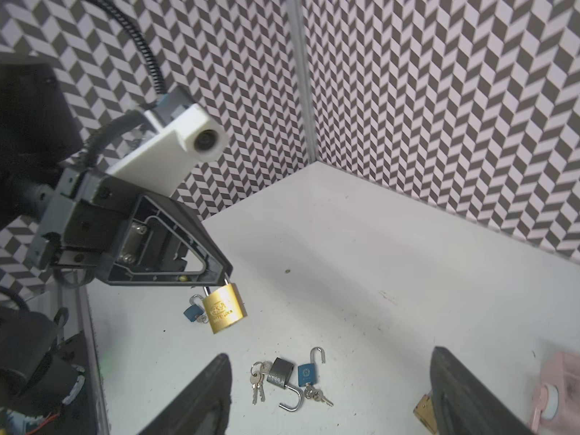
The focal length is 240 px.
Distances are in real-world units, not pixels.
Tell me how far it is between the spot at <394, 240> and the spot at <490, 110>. 29.1 centimetres
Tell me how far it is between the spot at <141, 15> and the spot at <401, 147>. 61.9 centimetres
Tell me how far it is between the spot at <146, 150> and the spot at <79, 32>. 49.2 centimetres
